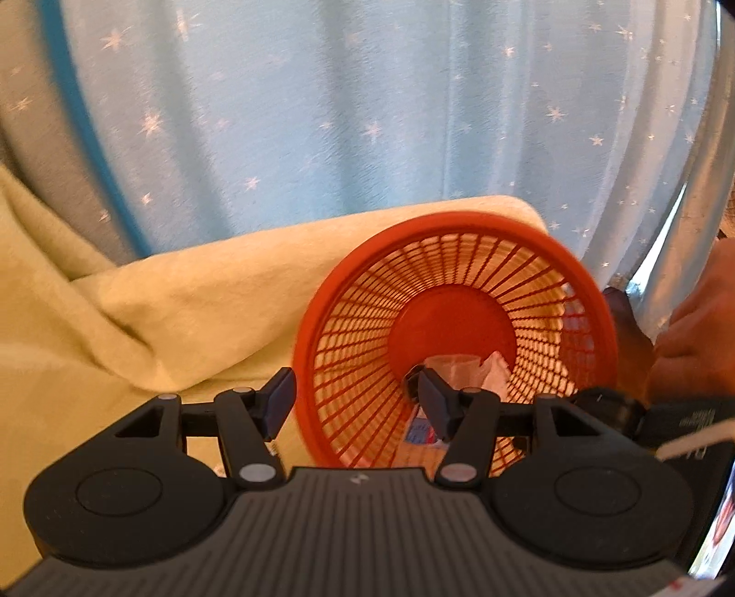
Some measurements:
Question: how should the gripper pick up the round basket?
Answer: Pinch it by the rim with a gentle grip so the slatted sides don't flex and the contents don't spill.

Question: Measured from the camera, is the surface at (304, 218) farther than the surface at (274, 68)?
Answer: yep

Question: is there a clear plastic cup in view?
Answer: Yes, there's a clear plastic cup in view.

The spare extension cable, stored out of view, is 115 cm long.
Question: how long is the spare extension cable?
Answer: The spare extension cable is 115 cm long.

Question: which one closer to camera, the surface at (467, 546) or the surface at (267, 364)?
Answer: surface at (467, 546)

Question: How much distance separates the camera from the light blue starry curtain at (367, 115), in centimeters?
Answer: 36.3

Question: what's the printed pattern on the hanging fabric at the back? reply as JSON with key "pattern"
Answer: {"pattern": "stars"}

